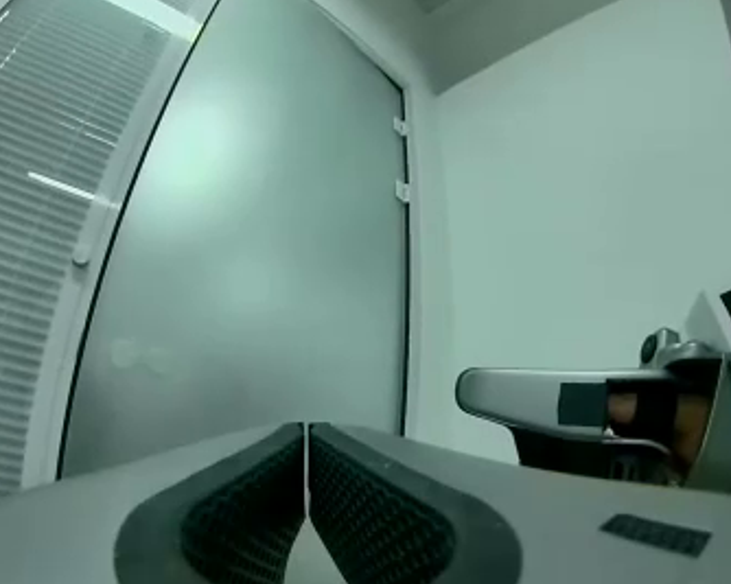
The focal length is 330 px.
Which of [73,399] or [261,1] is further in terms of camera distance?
[261,1]

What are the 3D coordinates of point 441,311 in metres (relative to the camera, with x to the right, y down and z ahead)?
(0.261, 0.069, 1.151)

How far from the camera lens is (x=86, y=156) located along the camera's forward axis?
416 millimetres

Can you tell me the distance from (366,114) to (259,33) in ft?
1.47

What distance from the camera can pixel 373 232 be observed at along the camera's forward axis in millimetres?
977

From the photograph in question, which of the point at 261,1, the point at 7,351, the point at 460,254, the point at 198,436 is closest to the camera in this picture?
the point at 7,351

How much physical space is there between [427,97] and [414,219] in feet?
2.48

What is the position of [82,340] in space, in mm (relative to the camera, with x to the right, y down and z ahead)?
(-427, 83, 392)

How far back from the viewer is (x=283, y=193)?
0.74 meters

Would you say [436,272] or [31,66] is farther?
[436,272]

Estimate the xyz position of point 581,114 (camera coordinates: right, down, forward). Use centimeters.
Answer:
(80.3, -61.5, 103.1)

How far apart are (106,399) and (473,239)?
121.4cm

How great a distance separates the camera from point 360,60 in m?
1.10

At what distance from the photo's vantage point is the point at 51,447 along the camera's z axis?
1.076 feet

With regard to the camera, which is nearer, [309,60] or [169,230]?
[169,230]

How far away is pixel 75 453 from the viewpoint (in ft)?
1.17

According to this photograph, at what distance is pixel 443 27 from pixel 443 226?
1565mm

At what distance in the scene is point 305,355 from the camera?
2.379ft

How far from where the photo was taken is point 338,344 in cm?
80.6

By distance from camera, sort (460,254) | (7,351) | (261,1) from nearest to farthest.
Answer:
(7,351) → (261,1) → (460,254)

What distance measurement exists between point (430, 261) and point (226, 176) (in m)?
0.74

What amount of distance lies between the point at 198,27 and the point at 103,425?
902 mm

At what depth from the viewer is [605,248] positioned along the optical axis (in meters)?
0.93
